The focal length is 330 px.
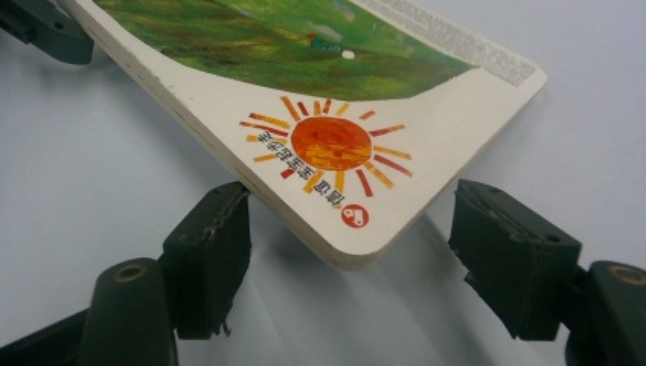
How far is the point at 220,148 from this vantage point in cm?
9.3

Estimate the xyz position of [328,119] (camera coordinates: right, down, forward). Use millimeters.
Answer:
(2, -19, 99)

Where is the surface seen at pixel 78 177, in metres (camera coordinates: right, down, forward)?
(-0.097, -0.002, 0.130)

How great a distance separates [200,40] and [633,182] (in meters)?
0.17

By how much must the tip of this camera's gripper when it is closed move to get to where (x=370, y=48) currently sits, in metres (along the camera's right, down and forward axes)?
(0.011, -0.061, 0.021)

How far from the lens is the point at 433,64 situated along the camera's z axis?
0.13 m

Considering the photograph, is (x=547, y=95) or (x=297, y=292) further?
(x=547, y=95)

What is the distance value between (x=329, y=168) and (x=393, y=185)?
18mm

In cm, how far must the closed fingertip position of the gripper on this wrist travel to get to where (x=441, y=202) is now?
3.2

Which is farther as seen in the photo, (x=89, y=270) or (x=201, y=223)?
(x=89, y=270)

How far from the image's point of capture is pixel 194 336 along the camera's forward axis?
2.65 inches

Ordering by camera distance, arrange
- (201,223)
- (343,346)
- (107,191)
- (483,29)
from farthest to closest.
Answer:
(483,29) > (107,191) > (343,346) > (201,223)

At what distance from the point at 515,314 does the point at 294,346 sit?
0.06 metres

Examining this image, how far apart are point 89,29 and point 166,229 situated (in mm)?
87

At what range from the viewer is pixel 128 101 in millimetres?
152

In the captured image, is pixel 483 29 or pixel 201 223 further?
pixel 483 29

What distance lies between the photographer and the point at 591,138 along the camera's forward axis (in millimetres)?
131

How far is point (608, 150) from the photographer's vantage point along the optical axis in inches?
5.04

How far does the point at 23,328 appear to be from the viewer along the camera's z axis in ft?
0.33

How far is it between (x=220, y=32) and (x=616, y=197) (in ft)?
0.51

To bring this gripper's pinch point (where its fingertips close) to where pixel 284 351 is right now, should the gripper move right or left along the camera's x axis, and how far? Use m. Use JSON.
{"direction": "left", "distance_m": 0.020}

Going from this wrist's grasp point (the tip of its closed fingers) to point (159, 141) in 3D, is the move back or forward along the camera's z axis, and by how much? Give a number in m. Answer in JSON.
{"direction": "forward", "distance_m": 0.026}

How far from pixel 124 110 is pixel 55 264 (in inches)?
2.79

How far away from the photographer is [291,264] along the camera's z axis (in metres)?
0.11

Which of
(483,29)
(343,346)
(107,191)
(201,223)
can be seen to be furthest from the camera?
(483,29)

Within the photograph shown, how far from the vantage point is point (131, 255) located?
0.369ft

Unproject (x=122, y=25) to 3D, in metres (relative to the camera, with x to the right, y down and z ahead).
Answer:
(-0.069, -0.054, 0.113)
